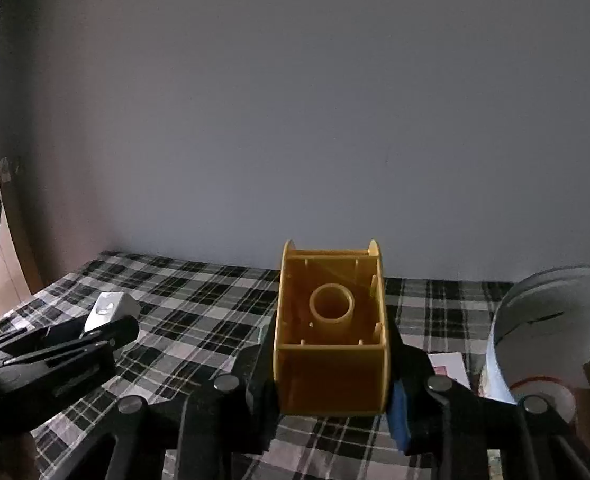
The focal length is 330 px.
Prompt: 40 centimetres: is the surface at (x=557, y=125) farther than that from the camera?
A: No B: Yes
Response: A

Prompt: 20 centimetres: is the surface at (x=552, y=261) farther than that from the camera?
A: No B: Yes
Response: B

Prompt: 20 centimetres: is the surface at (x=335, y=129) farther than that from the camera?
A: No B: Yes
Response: B

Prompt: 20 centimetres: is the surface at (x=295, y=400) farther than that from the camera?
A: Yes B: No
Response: B

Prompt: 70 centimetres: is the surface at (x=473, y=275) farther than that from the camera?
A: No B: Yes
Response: A

